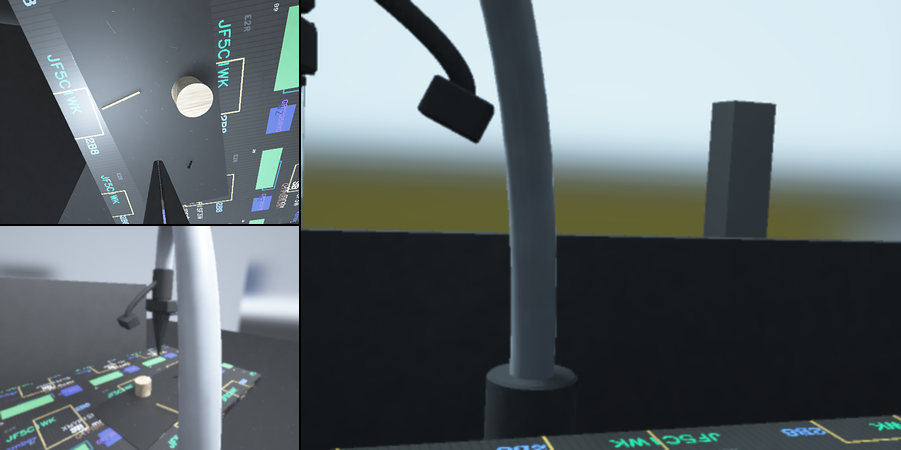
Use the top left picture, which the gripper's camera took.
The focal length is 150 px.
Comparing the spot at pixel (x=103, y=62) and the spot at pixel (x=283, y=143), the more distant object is the spot at pixel (x=283, y=143).
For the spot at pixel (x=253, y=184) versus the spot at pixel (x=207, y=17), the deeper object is the spot at pixel (x=253, y=184).
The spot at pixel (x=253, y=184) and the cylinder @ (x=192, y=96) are 32.2 cm apart.
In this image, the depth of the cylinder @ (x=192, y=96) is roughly 21.5 cm.
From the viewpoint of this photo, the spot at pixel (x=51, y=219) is 55.9 cm away.
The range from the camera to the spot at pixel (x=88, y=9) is 20.6 cm.
